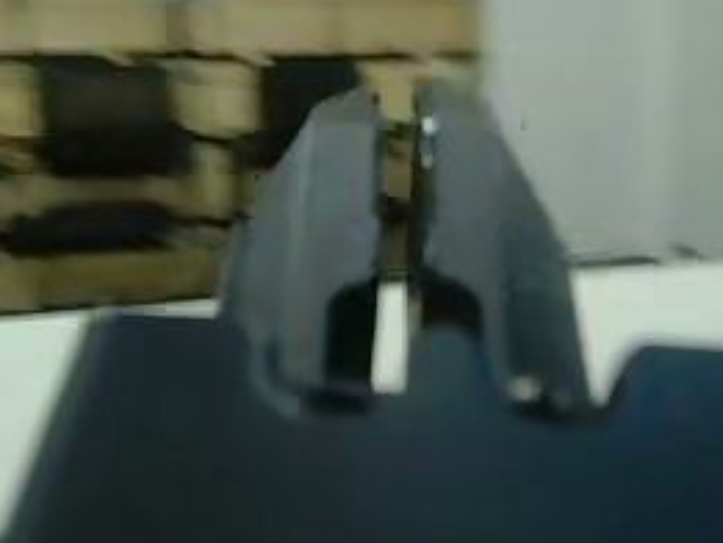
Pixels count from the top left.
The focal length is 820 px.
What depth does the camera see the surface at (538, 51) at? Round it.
2.9 m.
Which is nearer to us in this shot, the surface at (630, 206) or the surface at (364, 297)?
The surface at (364, 297).
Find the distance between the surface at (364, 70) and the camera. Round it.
3.0 m.
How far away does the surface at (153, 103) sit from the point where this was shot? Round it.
2.7 m.
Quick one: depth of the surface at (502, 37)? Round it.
2.9 m.
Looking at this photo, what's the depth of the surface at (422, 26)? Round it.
3.0 m.
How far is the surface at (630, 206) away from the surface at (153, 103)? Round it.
1.8 m.
